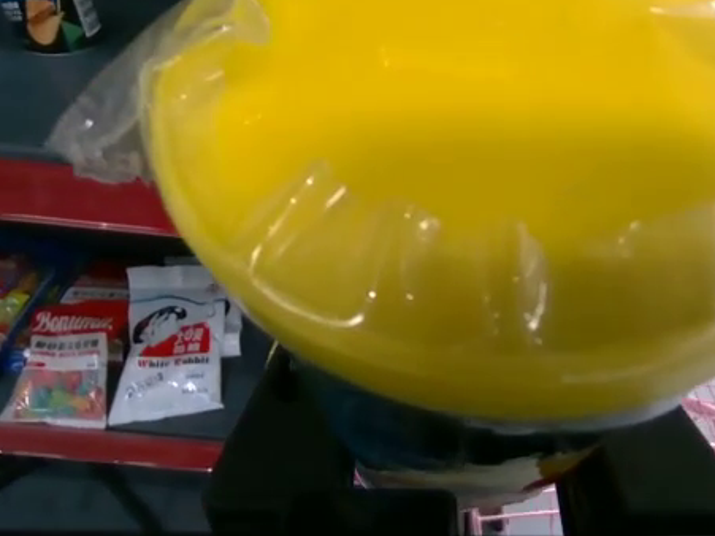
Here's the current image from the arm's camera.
Measured from the camera, the spot at pixel (x=61, y=452) is 26.9 inches away.
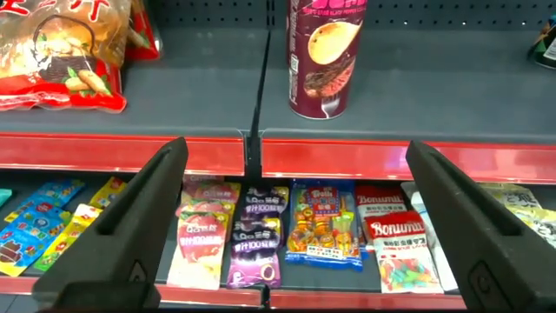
Measured from the camera, the purple can located at (x=323, y=61) is 10.1 inches away.
